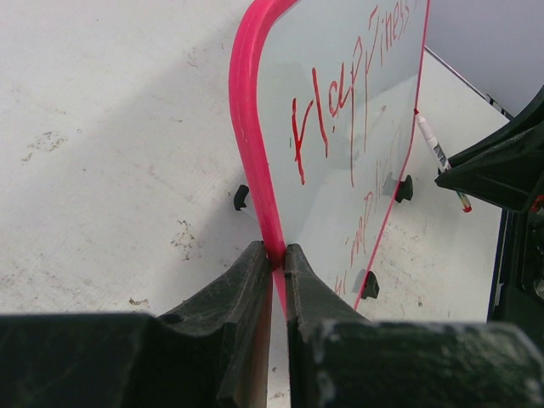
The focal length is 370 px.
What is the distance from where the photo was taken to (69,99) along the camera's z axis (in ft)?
1.13

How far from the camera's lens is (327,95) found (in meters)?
0.15

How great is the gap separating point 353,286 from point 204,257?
0.441 feet

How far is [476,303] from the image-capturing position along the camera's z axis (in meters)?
0.43

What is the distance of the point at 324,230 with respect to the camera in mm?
189

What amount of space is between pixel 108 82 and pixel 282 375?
38.0 cm

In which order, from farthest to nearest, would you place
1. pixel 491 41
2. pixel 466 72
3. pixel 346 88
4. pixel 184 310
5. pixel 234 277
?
pixel 466 72 > pixel 491 41 > pixel 346 88 > pixel 234 277 > pixel 184 310

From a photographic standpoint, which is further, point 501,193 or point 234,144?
point 234,144

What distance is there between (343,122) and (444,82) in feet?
1.69

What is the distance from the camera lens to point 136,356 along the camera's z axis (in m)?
0.03

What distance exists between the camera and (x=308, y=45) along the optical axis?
125 mm

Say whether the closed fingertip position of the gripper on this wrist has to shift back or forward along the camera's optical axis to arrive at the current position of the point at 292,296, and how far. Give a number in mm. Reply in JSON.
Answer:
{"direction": "back", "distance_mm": 58}

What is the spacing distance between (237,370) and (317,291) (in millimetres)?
34

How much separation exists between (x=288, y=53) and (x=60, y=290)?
25.9 centimetres

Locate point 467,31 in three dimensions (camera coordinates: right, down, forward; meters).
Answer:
(0.349, -0.308, 0.635)

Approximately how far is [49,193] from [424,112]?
49.3cm

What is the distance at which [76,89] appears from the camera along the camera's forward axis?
0.35m

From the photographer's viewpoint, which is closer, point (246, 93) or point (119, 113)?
point (246, 93)

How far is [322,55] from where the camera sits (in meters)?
0.14

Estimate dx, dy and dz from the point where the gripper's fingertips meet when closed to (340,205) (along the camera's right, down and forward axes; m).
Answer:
(0.037, -0.018, 0.061)

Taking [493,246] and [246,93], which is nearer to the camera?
[246,93]

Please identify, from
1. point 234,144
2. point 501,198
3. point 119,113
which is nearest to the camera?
point 501,198

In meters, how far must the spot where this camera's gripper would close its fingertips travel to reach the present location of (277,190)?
0.04

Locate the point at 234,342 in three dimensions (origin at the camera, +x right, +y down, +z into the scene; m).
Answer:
(-0.006, 0.023, 0.061)

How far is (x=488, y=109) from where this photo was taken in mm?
625

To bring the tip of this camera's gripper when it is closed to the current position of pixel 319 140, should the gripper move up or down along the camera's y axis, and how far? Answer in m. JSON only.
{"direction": "up", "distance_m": 0.045}

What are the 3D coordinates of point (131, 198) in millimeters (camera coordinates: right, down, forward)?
(-123, -5, 329)
